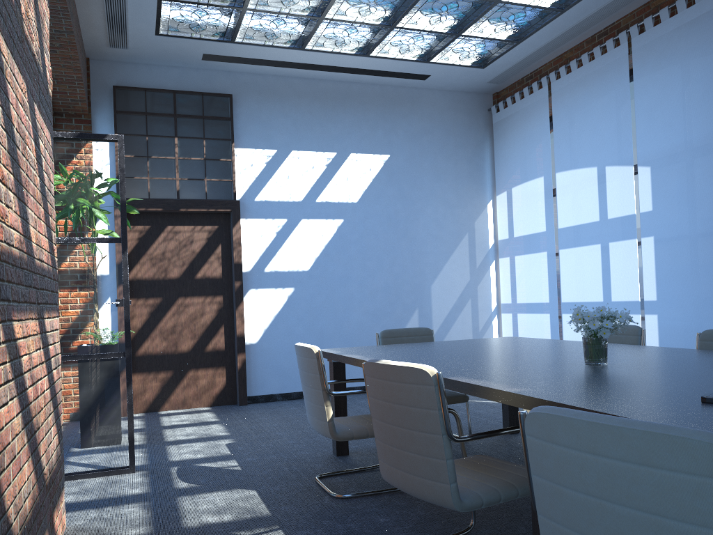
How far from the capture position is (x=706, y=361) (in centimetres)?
302

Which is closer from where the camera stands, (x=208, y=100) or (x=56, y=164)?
(x=56, y=164)

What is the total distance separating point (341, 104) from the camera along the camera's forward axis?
790cm

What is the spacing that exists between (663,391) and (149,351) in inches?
236

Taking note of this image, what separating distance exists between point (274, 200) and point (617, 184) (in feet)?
12.7

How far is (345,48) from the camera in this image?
6.92 m

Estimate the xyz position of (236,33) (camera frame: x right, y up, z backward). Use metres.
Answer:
(-1.25, 2.69, -6.40)

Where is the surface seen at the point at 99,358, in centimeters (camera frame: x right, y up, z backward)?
(-184, -48, -443)

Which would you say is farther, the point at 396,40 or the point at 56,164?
the point at 396,40

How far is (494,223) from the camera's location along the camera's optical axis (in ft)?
28.2

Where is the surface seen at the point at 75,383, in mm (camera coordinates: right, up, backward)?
(-1997, -649, -4386)

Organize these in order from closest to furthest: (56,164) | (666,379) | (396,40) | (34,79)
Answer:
(666,379), (34,79), (56,164), (396,40)

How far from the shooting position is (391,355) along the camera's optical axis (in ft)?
13.3

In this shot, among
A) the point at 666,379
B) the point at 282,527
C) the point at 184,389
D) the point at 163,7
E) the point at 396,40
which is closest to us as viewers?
the point at 666,379

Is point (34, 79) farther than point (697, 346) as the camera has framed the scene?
No

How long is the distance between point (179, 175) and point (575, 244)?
4.62 meters

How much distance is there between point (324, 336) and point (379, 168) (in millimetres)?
2300

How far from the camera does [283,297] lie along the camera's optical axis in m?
7.57

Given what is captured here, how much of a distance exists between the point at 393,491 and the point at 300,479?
707mm

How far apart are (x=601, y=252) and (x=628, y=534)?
587cm

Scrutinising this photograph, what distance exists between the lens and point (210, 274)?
734 centimetres

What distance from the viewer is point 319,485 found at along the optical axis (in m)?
3.94

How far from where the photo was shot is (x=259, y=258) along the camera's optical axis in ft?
24.6
